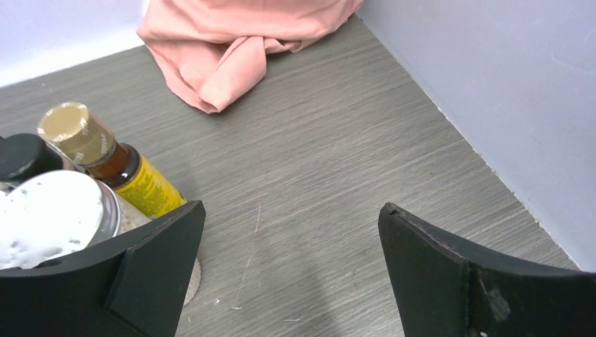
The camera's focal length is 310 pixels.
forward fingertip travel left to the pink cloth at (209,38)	26 cm
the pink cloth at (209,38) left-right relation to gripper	left
